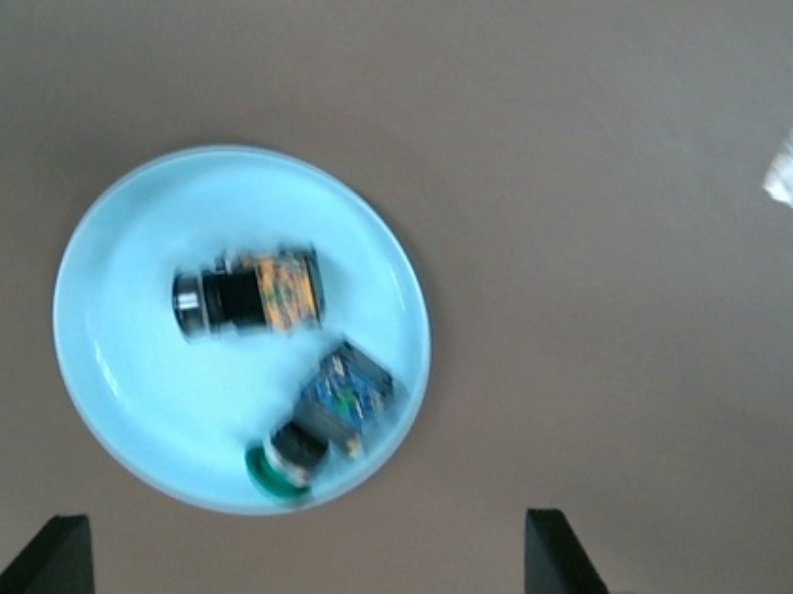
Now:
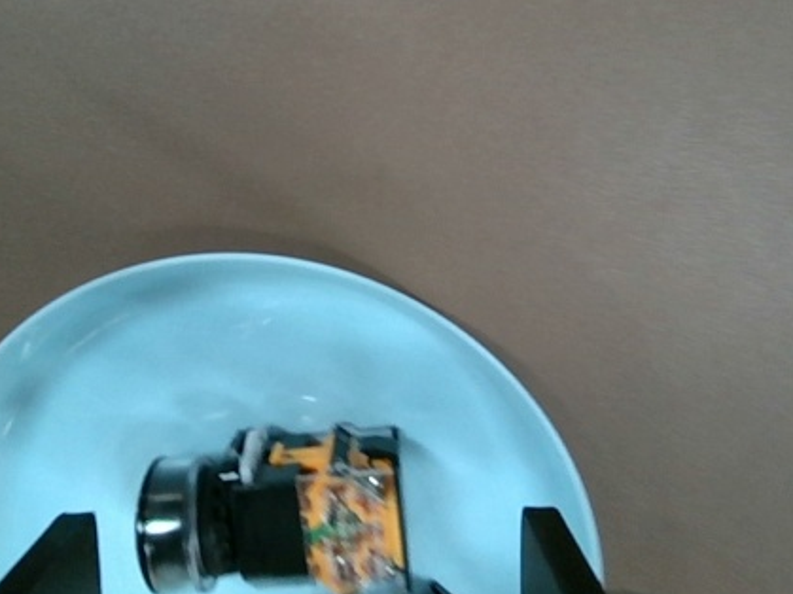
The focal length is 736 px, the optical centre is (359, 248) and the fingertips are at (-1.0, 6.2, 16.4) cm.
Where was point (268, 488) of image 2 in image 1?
[241, 275]
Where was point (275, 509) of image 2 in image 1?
[245, 287]
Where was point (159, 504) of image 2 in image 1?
[184, 292]
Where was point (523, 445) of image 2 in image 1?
[385, 256]
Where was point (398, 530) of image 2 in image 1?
[311, 295]
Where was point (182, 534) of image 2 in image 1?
[198, 307]
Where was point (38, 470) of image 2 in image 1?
[118, 280]
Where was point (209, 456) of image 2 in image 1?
[207, 264]
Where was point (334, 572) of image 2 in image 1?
[280, 319]
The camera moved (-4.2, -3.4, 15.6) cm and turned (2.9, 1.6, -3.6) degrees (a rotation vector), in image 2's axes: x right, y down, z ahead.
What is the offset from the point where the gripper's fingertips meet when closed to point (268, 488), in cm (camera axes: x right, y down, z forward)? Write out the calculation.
Match in image 1: (241, 275)
Lens distortion: small
With the camera's turn undone = (241, 275) rotated by (-2.9, -1.6, 3.6) degrees = (217, 304)
Disparity in y = 304 − 488 = -184 px
Pixels from centre = 304 − 248 = 56 px
Depth = (focal length × move down − pixels from centre × move ahead) / disparity = (736 × (-3.4) − 56 × 15.6) / (-184) = (-2502.4 − 873.6) / (-184) = -3376 / (-184) = 18.3 cm
Right of the camera = (x − centre x) × depth / focal length = (268 − 359) × 18.3 / 736 = -2.3 cm
Down from the camera = (y − centre y) × depth / focal length = (488 − 248) × 18.3 / 736 = 6.0 cm
From the fingertips = (right, down, depth) − fingertips = (-2.3, 6.0, 18.3) − (-1.0, 6.2, 16.4) = (-1.3, -0.2, 1.9) cm
Between the fingers? no
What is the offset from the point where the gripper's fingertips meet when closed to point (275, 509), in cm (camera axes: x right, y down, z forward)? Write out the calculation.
Match in image 1: (245, 287)
Lens distortion: small
With the camera's turn undone = (245, 287) rotated by (-2.9, -1.6, 3.6) degrees = (220, 317)
Disparity in y = 317 − 509 = -192 px
Pixels from centre = 317 − 248 = 69 px
Depth = (focal length × move down − pixels from centre × move ahead) / disparity = (736 × (-3.4) − 69 × 15.6) / (-192) = (-2502.4 − 1076.4) / (-192) = -3578.8 / (-192) = 18.6 cm
Right of the camera = (x − centre x) × depth / focal length = (275 − 359) × 18.6 / 736 = -2.1 cm
Down from the camera = (y − centre y) × depth / focal length = (509 − 248) × 18.6 / 736 = 6.6 cm
From the fingertips = (right, down, depth) − fingertips = (-2.1, 6.6, 18.6) − (-1.0, 6.2, 16.4) = (-1.1, 0.4, 2.2) cm
Between the fingers? no
